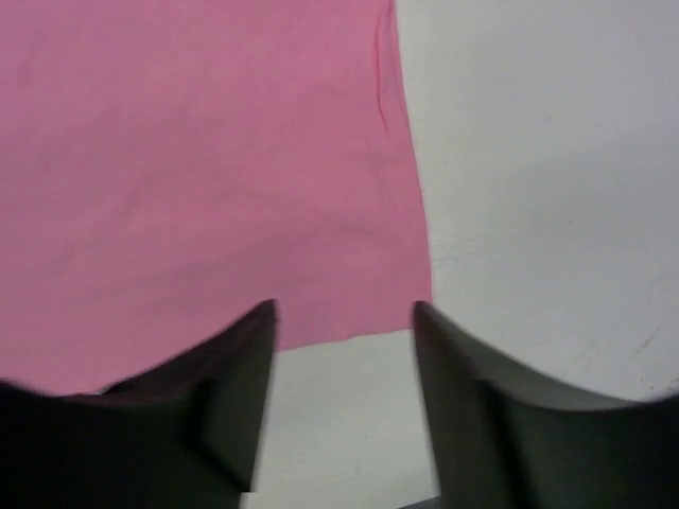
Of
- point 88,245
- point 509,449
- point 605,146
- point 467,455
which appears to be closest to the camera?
point 509,449

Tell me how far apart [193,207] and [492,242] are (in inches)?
7.49

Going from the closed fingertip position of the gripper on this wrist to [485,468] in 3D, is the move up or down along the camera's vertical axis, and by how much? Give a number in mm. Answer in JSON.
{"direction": "down", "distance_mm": 20}

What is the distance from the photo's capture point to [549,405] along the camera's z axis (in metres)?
0.067

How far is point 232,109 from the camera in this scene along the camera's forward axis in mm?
240

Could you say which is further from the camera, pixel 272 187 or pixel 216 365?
pixel 272 187

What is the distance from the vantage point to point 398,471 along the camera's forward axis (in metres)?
0.298

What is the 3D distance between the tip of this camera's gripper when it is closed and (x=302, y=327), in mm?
125

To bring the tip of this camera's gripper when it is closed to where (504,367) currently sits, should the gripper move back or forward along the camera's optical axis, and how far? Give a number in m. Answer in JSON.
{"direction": "back", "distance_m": 0.059}

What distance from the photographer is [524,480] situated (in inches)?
2.36

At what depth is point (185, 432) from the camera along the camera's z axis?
0.070m

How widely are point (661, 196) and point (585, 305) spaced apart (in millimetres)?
92

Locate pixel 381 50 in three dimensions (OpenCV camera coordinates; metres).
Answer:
(0.020, -0.125, 0.245)

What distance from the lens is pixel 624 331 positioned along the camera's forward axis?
0.302 metres

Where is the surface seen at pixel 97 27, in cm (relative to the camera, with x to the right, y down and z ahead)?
(-13.7, -12.7, 22.4)

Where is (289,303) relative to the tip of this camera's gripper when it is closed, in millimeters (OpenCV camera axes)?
(-36, 9, 115)

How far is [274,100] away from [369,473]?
0.842 ft

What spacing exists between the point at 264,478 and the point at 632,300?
0.951 feet

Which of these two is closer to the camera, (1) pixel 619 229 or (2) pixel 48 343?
(2) pixel 48 343

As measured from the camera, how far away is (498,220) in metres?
0.273

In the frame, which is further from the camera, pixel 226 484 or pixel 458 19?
pixel 458 19

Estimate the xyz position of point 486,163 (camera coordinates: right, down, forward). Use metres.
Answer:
(0.088, -0.062, 0.266)

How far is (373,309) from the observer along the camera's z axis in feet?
0.894

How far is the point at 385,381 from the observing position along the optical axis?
28.3 centimetres

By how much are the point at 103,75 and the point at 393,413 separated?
0.897 feet

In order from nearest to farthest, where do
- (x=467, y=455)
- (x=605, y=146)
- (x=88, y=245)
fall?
1. (x=467, y=455)
2. (x=88, y=245)
3. (x=605, y=146)

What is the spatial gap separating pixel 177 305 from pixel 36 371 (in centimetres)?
9.4
